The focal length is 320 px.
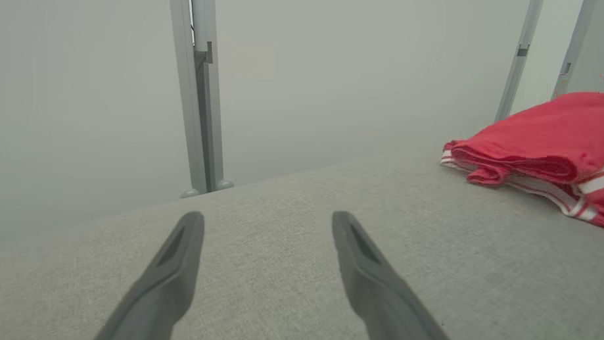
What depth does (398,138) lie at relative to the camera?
2.872ft

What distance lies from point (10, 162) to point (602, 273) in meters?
0.671

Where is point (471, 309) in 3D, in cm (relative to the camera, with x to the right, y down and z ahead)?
(9.9, 8.2, 18.8)

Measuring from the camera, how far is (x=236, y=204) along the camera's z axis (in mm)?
296

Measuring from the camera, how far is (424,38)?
0.808m

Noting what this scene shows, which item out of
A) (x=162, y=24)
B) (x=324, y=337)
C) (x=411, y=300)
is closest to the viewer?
(x=411, y=300)

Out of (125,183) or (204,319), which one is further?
(125,183)

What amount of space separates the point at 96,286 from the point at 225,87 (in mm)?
460

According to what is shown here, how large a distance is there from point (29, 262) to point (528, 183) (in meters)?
0.439

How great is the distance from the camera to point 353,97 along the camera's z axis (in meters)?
0.751

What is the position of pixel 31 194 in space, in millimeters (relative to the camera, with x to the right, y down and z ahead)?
(-414, 35, 449)

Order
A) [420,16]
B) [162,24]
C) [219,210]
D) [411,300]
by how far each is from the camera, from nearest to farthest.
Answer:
[411,300] < [219,210] < [162,24] < [420,16]

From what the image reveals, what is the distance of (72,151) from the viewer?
0.468 m

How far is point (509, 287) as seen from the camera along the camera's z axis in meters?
0.210

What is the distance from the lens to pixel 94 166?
49.2cm

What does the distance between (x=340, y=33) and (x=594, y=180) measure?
20.30 inches

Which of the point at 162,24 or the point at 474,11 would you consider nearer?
the point at 162,24

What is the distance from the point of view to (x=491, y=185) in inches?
14.25

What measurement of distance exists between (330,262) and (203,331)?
96mm

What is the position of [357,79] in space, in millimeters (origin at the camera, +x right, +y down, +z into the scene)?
(120, -199, 741)

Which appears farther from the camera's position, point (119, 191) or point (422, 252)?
point (119, 191)

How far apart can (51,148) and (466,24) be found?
951mm

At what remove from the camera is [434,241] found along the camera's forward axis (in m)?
0.253
